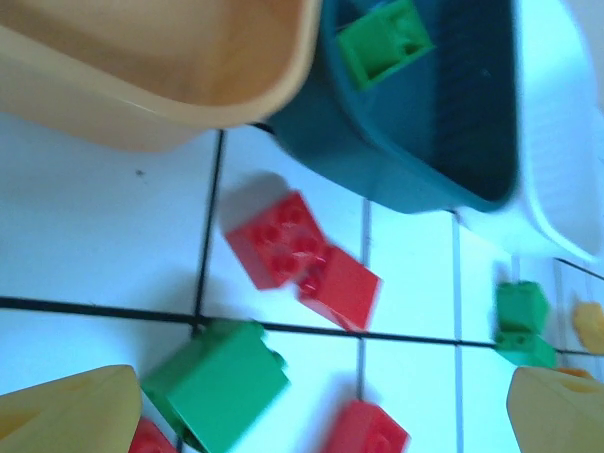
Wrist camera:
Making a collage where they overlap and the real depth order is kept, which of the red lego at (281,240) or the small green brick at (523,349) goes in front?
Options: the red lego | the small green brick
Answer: the red lego
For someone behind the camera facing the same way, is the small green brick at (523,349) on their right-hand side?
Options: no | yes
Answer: yes
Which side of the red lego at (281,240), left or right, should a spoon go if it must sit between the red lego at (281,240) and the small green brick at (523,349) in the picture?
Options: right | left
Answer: right
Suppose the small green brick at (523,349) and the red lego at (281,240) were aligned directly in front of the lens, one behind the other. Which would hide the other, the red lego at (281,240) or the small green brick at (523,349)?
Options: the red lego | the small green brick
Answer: the red lego
